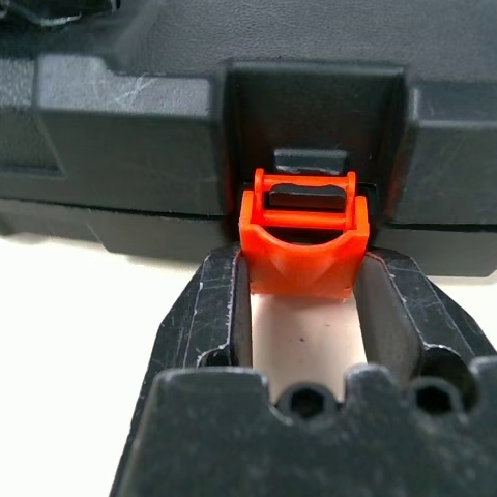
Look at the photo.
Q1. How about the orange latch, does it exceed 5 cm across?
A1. Nope.

